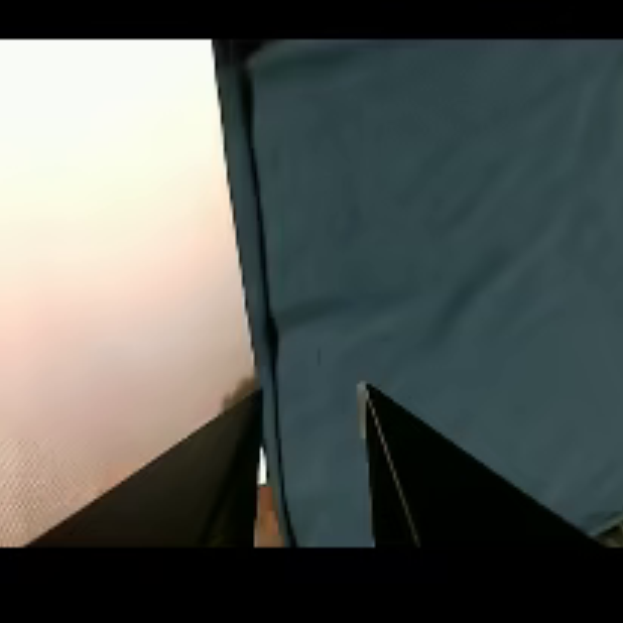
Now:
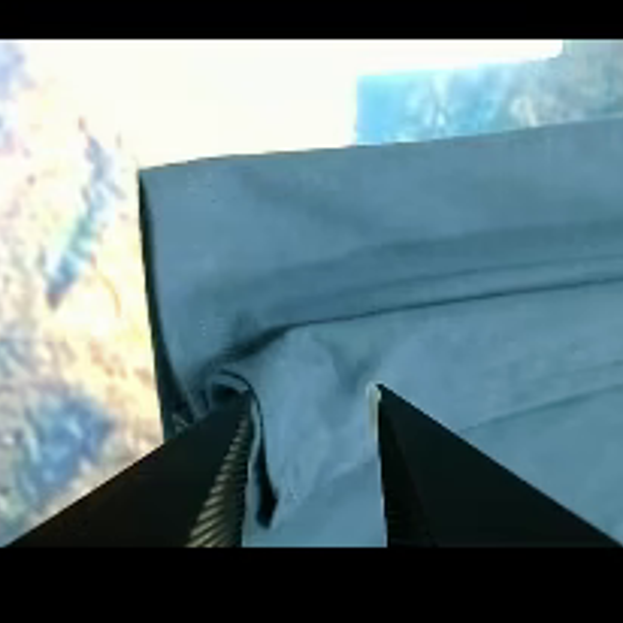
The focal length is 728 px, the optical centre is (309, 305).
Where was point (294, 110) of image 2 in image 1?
out of view
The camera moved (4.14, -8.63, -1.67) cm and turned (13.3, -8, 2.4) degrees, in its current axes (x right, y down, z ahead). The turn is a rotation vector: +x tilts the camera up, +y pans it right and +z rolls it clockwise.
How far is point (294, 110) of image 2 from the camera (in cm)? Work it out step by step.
Match in image 1: out of view, so can't triangulate
Estimated depth ≈ 24.0 cm
